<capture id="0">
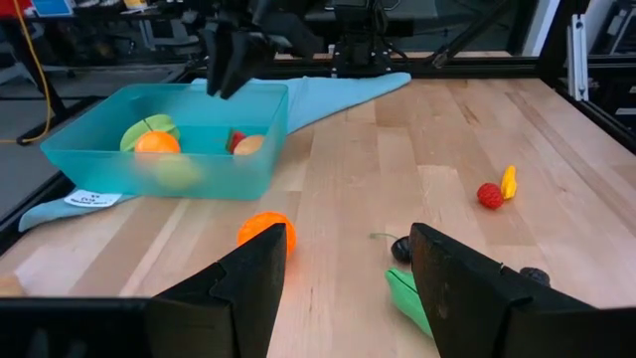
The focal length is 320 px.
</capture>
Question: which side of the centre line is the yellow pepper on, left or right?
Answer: right

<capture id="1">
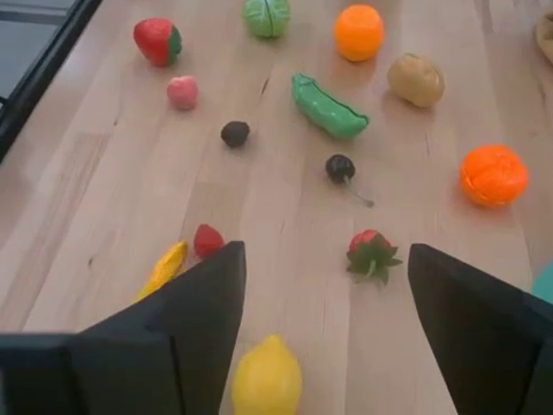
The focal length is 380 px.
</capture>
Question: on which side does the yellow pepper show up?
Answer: left

